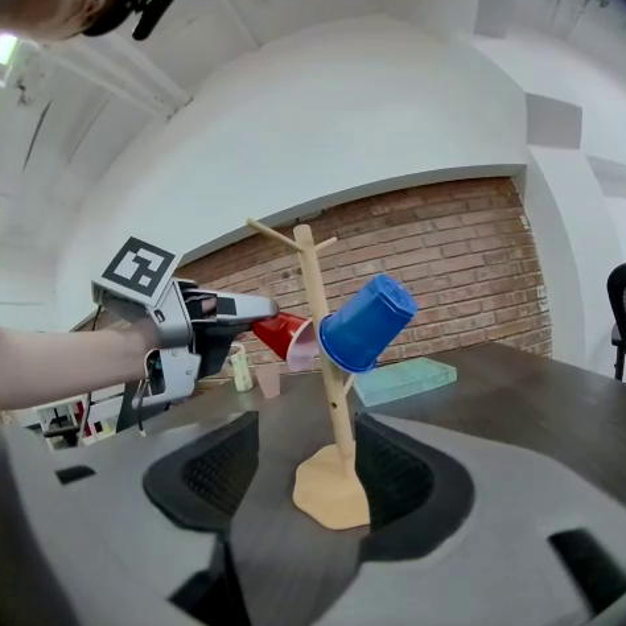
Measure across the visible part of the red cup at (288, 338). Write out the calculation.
True size ≈ 5.6 cm
Edges: (275, 352), (308, 319)
Size in the image = sqrt((308 - 275)^2 + (352 - 319)^2) = 47 px
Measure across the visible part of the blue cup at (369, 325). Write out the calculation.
True size ≈ 5.2 cm
Edges: (347, 303), (388, 344)
Size in the image = sqrt((388 - 347)^2 + (344 - 303)^2) = 58 px
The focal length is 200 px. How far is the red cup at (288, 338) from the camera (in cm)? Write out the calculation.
Distance = focal length * true size / size in the image = 200 * 5.6 / 47 = 23.8 cm
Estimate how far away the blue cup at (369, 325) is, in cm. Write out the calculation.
Distance = focal length * true size / size in the image = 200 * 5.2 / 58 = 17.9 cm
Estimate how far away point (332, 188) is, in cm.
67.3
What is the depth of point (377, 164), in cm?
61.5
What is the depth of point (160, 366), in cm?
15.8
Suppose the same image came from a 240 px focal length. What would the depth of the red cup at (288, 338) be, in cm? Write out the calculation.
Distance = focal length * true size / size in the image = 240 * 5.6 / 47 = 28.6 cm
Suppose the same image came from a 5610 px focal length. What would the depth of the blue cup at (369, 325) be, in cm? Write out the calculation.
Distance = focal length * true size / size in the image = 5610 * 5.2 / 58 = 503.0 cm
